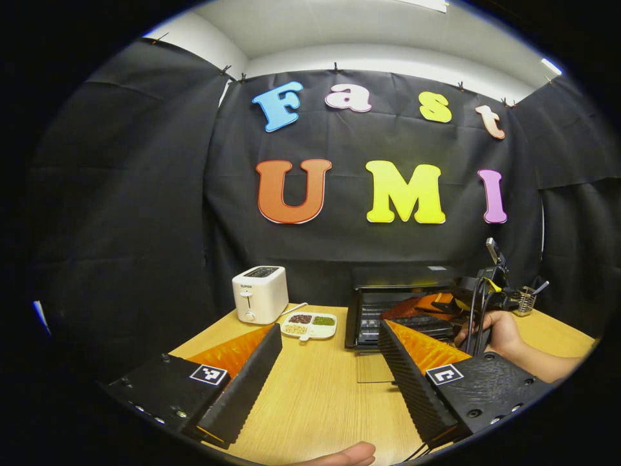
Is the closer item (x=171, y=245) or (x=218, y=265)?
(x=171, y=245)

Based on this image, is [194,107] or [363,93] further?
[363,93]

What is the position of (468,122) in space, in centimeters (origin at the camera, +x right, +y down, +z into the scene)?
(75.4, -64.4, 65.4)

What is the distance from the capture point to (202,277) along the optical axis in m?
0.735

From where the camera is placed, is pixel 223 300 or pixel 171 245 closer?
pixel 171 245

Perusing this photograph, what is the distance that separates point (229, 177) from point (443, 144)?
0.921 meters

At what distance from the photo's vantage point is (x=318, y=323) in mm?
519

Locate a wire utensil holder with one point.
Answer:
(526, 299)

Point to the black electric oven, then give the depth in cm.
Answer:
(397,285), 37.9 cm

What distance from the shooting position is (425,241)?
689mm

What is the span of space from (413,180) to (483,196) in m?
0.348

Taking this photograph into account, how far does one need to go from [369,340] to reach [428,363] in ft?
1.286

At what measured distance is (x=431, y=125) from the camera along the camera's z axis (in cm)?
69.3

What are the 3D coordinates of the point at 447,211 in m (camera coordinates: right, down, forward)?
(0.539, -0.099, 0.687)

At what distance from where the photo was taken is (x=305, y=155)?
0.774 metres

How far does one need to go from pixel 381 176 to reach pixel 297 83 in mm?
691

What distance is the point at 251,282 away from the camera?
0.515m

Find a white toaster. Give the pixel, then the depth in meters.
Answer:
(259,294), 0.515 meters

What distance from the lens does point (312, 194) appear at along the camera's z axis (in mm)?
760

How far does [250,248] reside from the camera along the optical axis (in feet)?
2.564
